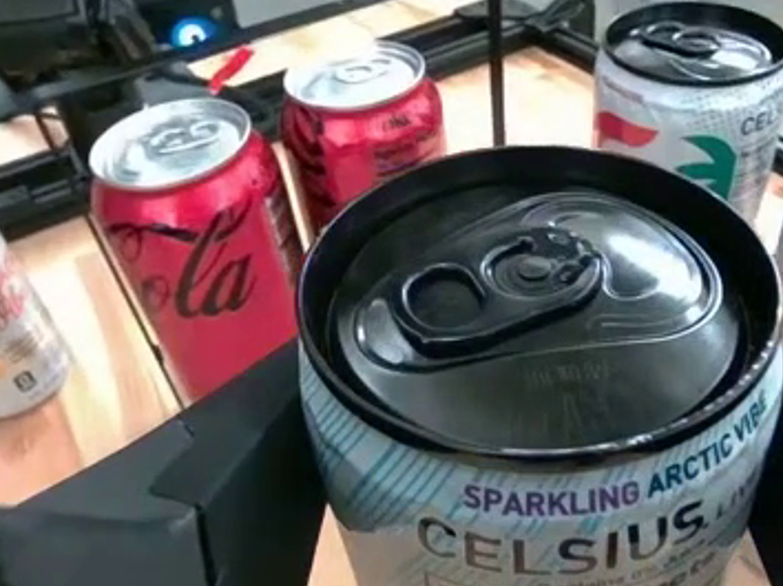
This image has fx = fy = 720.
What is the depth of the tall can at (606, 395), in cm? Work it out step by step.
Physical size ≈ 5.1 cm
Opposite edges: (304, 395), (779, 395)
Size in pixels = 779 − 304 = 475 px
Depth = focal length × physical size ÷ size in pixels = 720 × 5.1 ÷ 475 = 7.7 cm
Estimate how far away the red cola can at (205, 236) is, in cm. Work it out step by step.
Physical size ≈ 5.9 cm
Opposite edges: (126, 275), (285, 197)
Size in pixels = √((285 − 126)² + (275 − 197)²) = 177 px
Depth = focal length × physical size ÷ size in pixels = 720 × 5.9 ÷ 177 = 24.0 cm
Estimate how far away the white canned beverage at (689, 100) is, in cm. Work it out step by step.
Physical size ≈ 5.4 cm
Opposite edges: (595, 77), (780, 123)
Size in pixels = √((780 − 595)² + (123 − 77)²) = 191 px
Depth = focal length × physical size ÷ size in pixels = 720 × 5.4 ÷ 191 = 20.4 cm
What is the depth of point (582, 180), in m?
0.096
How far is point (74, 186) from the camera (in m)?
0.497
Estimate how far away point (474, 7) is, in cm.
69.0
